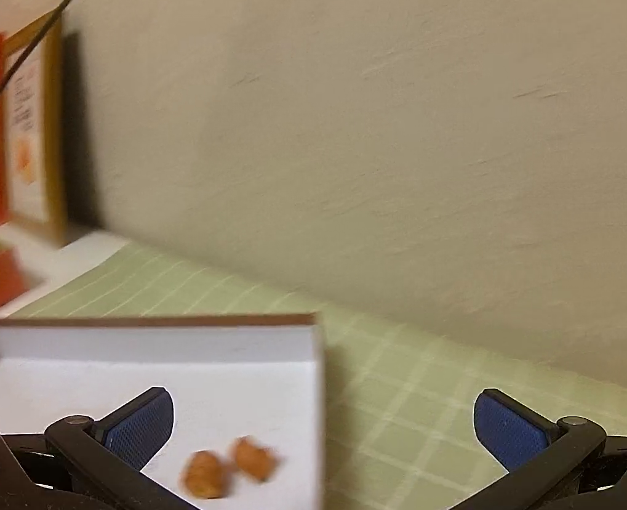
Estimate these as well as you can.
distance the surface at column 604, row 390 to the surface at column 458, row 242 (mm):
171
depth to the surface at column 150, row 251 (mm):
563
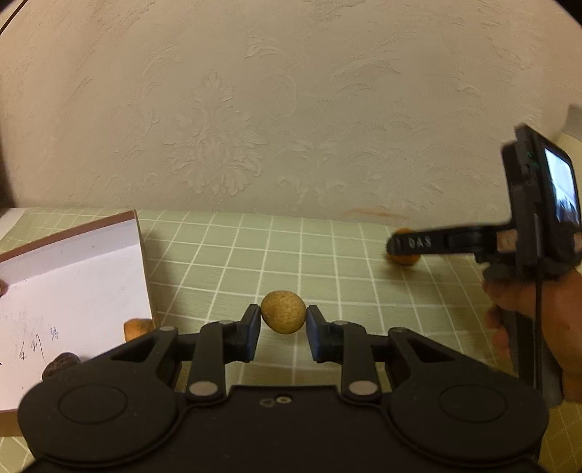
distance the surface at column 148, row 327 to the surface at column 282, row 370 (mm):
100
depth to the surface at column 447, row 356 (mm):
71
